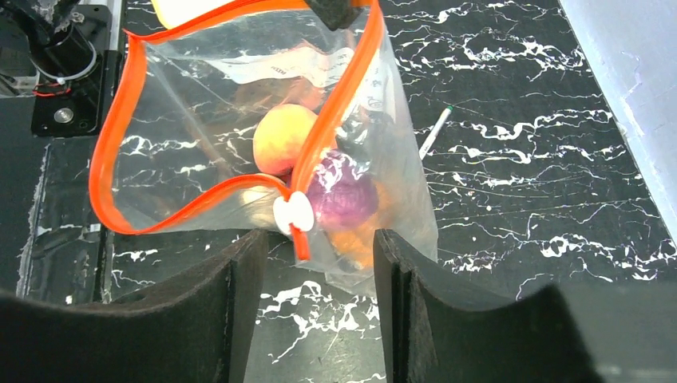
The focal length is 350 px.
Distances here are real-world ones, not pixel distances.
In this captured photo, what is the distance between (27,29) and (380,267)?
0.421 meters

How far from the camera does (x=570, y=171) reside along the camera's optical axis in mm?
483

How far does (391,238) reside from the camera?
12.6cm

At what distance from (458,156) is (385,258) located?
0.390 metres

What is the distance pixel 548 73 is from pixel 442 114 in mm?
214

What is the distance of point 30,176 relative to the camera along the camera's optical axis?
0.378 meters

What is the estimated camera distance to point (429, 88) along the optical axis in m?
0.498

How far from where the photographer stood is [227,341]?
9.0 centimetres

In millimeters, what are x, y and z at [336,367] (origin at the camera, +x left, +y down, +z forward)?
(3, 178, 356)

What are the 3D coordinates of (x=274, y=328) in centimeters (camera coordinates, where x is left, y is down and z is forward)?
(6.8, 13.9, 36.1)

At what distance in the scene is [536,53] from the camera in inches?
21.79

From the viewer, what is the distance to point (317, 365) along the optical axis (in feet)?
1.161

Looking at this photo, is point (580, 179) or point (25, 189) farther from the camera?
point (580, 179)

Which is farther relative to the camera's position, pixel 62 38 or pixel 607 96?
pixel 607 96

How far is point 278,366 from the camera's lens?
34.9 cm

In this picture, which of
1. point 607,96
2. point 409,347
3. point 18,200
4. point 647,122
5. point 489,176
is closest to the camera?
point 409,347

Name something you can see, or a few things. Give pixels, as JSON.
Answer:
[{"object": "white slider", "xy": [293, 213]}]

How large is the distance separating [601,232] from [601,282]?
0.221ft
